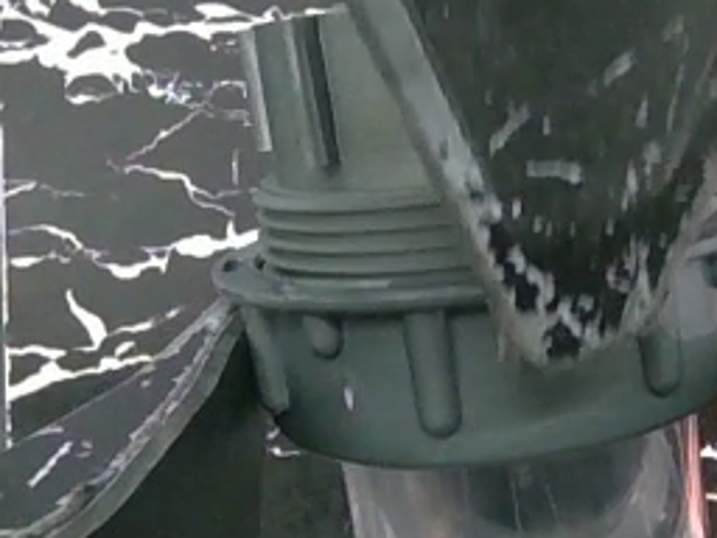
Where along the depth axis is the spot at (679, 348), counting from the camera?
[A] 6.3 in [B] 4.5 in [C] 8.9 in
[B]
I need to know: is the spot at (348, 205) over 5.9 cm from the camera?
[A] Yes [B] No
[A]
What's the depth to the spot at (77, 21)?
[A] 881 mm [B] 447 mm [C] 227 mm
[B]
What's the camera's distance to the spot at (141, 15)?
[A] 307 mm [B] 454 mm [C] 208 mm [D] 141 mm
[B]
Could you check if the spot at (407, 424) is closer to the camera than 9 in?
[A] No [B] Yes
[B]
